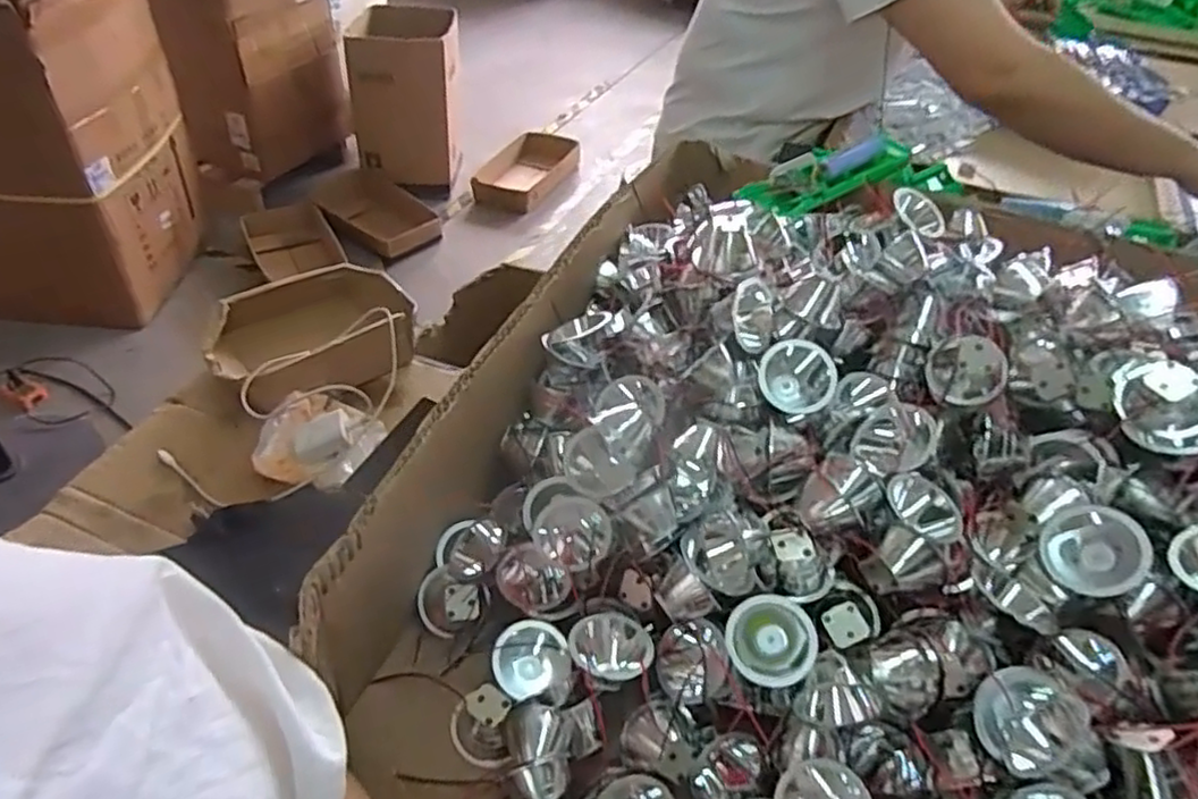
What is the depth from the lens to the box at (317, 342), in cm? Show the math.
Opposite edges: (204, 359), (415, 305)
Actual size across the line of sight ≈ 27.9 cm
Size in pixels = sqrt((415 - 204)^2 + (359 - 305)^2) = 218 px
Focal length ≈ 760 px
Depth = focal length * actual size / size in pixels = 760 * 27.9 / 218 = 97.3 cm
